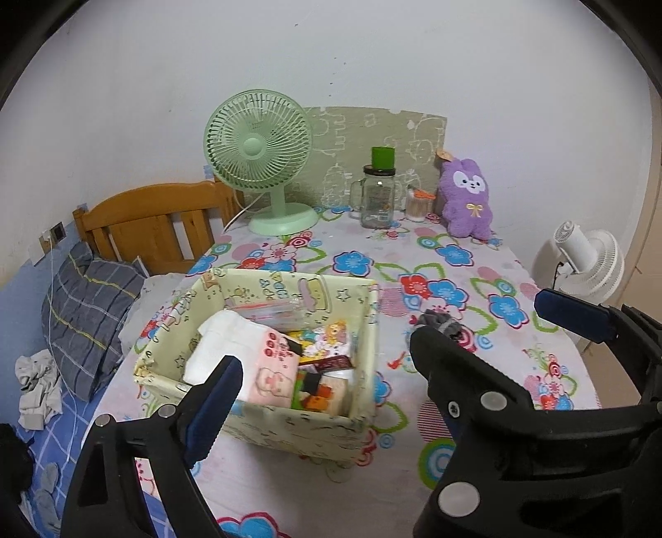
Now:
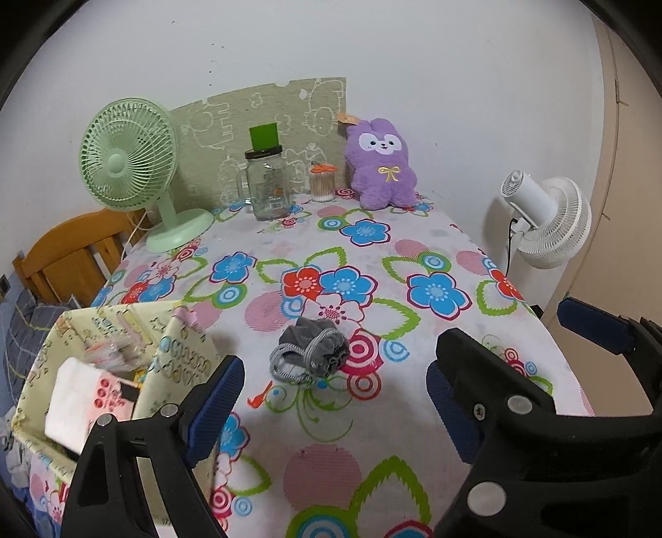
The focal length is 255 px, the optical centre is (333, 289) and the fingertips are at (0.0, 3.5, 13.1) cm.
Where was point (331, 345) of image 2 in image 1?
[456, 329]
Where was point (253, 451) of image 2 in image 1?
[394, 399]
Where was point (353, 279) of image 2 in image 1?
[452, 289]
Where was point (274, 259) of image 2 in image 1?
[388, 263]
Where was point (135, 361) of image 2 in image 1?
[297, 322]
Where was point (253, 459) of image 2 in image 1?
[394, 405]
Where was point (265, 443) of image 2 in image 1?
[403, 393]
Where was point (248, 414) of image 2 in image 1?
[389, 372]
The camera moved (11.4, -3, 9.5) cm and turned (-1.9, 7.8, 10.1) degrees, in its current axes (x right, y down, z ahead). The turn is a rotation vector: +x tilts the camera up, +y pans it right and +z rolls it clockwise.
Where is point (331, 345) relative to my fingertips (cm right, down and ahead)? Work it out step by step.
Same point in image 1: (456, 329)
Lens distortion: too large to triangulate
Depth by eye ≈ 20.0 cm
Right of the camera = (x - centre x) · depth / focal length = (331 - 333) · 20.0 / 255 = -0.2 cm
Down from the camera = (y - centre y) · depth / focal length = (345 - 289) · 20.0 / 255 = 4.4 cm
From the fingertips = (right, down, depth) - fingertips = (-0.2, 4.4, 20.0) - (0.0, 3.5, 13.1) = (-0.2, 0.9, 6.9) cm
Between the fingers? no
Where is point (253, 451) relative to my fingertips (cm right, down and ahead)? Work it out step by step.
Same point in image 1: (394, 399)
Lens distortion: too large to triangulate
Depth by eye ≈ 16.6 cm
Right of the camera ≈ -6.4 cm
Down from the camera ≈ 13.0 cm
From the fingertips = (right, down, depth) - fingertips = (-6.4, 13.0, 16.6) - (0.0, 3.5, 13.1) = (-6.4, 9.5, 3.5) cm
Between the fingers? no
